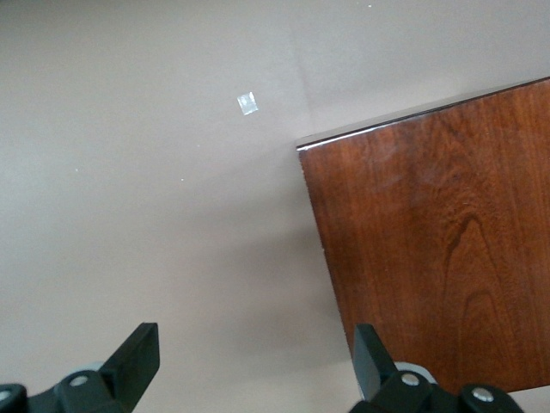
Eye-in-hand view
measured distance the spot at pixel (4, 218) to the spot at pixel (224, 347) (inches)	17.9
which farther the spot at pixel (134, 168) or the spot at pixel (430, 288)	spot at pixel (134, 168)
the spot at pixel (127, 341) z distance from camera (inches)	5.3
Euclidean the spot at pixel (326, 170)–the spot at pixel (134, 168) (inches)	14.2
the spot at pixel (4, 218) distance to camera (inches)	23.0
